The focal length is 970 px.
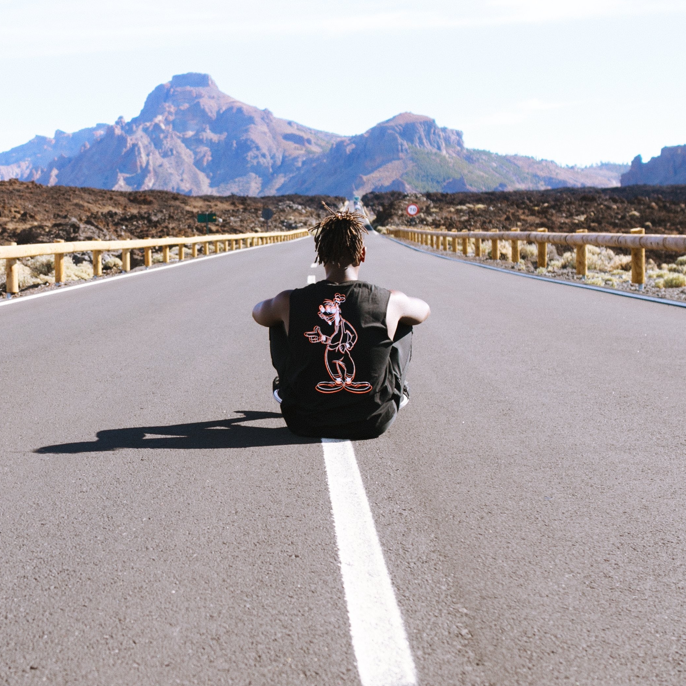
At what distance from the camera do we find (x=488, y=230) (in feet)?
179

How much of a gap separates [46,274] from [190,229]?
50.5 m

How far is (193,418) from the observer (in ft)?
21.6

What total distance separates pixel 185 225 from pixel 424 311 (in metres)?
75.4

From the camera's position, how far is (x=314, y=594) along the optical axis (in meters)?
3.55

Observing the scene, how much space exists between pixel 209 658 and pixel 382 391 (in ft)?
10.0

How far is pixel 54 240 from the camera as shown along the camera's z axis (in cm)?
4061

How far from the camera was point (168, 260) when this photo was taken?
109 ft

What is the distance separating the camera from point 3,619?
336 cm

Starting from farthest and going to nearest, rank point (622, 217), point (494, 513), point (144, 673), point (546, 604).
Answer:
1. point (622, 217)
2. point (494, 513)
3. point (546, 604)
4. point (144, 673)

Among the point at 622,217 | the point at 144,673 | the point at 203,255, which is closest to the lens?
the point at 144,673

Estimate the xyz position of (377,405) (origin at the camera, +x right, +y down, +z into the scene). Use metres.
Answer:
(0.21, 0.38, 5.91)

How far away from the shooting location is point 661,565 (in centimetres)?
385

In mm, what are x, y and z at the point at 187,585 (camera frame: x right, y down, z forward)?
(-584, 909, 3644)

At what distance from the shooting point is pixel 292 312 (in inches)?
225

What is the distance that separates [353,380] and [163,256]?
98.0 ft

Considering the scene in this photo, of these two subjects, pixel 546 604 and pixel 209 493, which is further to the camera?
pixel 209 493

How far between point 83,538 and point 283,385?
1.98 meters

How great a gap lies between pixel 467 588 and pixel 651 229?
53.5 meters

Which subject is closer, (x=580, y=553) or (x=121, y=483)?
(x=580, y=553)

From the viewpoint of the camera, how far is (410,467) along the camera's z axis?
534cm

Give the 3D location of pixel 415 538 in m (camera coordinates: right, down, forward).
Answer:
(0.31, 0.83, 4.17)

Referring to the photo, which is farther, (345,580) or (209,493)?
(209,493)
